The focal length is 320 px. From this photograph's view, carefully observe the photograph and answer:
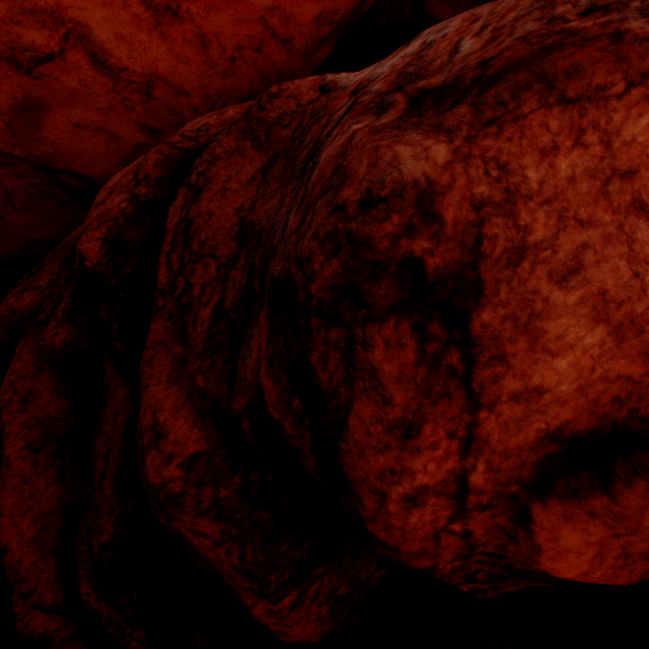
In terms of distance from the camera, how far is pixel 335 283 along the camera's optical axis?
164 cm

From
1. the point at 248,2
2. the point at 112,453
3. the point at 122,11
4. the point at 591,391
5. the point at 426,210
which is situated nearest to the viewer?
the point at 426,210

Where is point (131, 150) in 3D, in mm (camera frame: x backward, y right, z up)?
(-5738, -3416, 3075)

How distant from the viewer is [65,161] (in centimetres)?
555

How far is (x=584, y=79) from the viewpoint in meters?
1.61

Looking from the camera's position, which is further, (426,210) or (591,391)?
(591,391)

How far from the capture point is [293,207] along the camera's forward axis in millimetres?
1963

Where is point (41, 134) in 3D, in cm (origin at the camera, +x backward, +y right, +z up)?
(-527, -460, 309)

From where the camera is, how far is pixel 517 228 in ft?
5.06

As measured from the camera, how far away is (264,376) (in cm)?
198

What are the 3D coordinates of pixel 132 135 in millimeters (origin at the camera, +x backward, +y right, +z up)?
(-5617, -3326, 3274)

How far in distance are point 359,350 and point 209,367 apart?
1329mm

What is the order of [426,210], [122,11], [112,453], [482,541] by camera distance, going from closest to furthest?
[426,210] < [482,541] < [112,453] < [122,11]

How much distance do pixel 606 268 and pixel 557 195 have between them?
43 cm

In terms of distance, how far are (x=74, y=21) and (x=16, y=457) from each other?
572cm

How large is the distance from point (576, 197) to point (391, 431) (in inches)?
57.9

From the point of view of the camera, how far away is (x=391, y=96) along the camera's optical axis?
6.86ft

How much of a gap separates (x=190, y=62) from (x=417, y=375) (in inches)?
249

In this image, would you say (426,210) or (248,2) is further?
(248,2)

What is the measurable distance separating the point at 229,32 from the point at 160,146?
3363 millimetres

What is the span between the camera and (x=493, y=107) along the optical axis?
5.35 feet

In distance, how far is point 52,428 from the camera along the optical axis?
11.9 feet

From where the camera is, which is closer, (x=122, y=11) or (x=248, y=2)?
(x=122, y=11)
